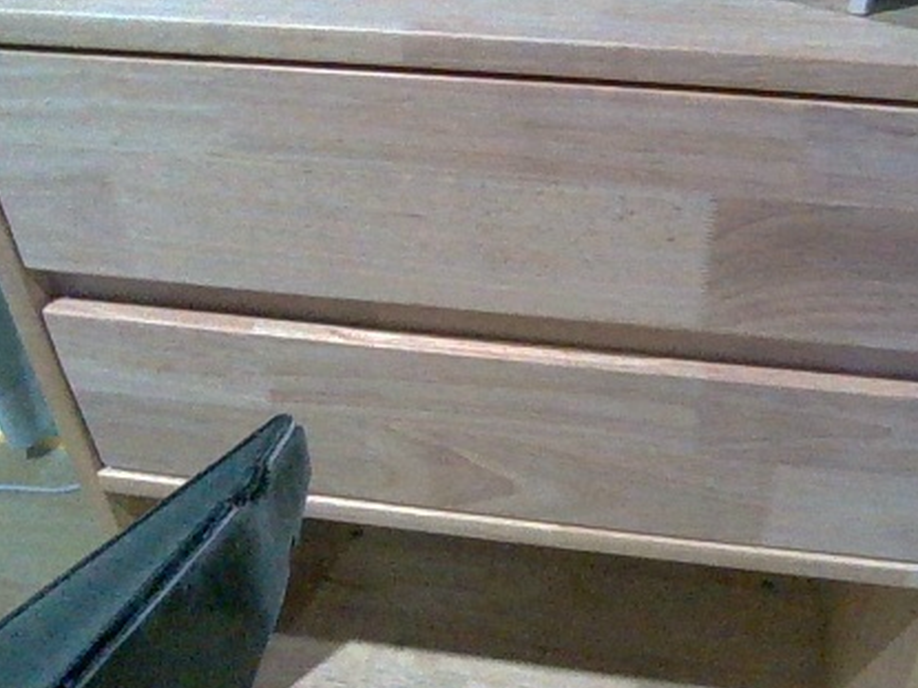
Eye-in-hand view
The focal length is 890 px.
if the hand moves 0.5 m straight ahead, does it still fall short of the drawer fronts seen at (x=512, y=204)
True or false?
False.
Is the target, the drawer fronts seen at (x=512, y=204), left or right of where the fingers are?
Left.
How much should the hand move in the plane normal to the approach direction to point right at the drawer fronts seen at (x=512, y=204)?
0.039 m to the left, 0.118 m down.
